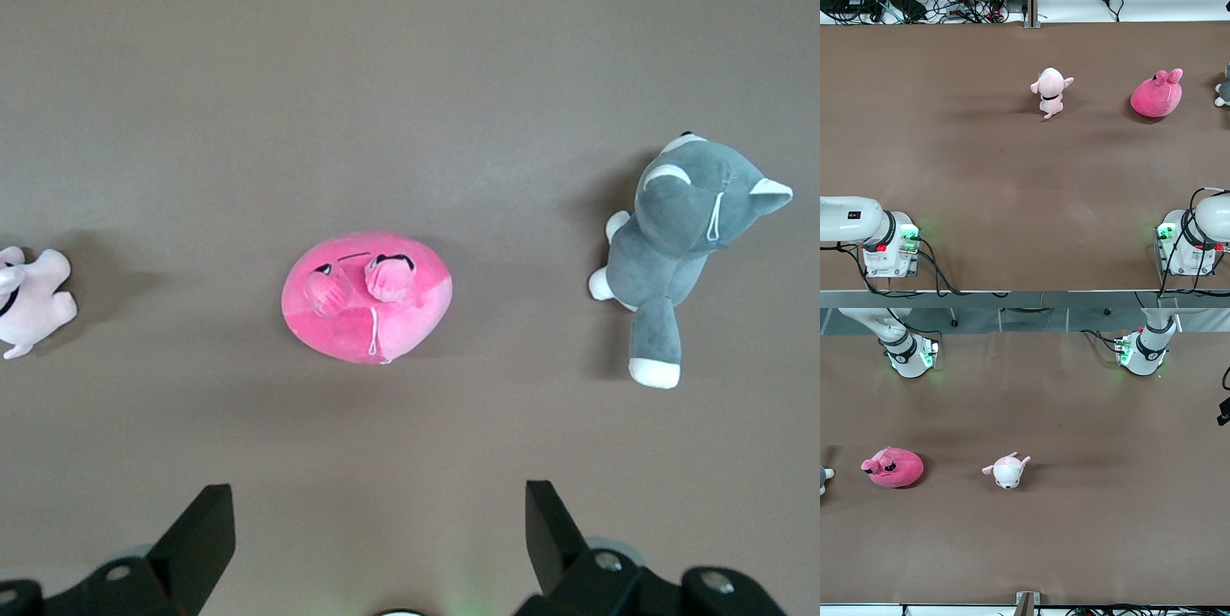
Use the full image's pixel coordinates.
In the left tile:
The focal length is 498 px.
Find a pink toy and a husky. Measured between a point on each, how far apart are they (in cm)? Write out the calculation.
Pink toy: pixel (368, 295), depth ≈ 48.4 cm
Husky: pixel (678, 248), depth ≈ 50.7 cm
Difference across the image ≈ 32.0 cm
Depth difference = 50.7 - 48.4 = 2.3 cm
Distance = sqrt(difference across the image^2 + depth difference^2) = sqrt(32.0^2 + 2.3^2) = 32.1 cm
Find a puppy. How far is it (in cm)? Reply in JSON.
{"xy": [32, 304], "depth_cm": 58.6}
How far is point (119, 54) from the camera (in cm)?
59.6
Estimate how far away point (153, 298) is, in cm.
64.2
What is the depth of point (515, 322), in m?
0.64
